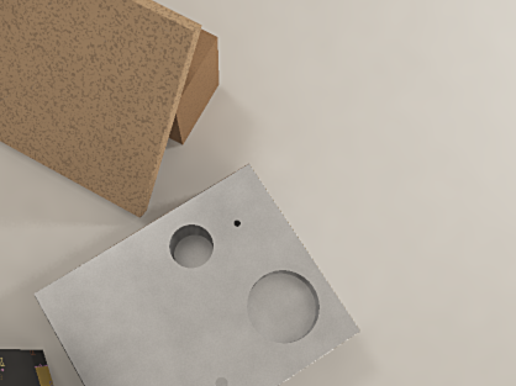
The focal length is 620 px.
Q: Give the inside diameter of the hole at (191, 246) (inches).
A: 1.1
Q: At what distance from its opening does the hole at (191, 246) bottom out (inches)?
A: 1.4
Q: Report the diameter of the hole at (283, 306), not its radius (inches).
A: 1.7
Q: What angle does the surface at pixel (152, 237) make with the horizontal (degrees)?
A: 0
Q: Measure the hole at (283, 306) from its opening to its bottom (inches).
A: 0.6
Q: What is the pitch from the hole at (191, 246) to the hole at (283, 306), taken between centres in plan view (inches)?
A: 2.6
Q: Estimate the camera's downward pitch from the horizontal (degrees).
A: 75
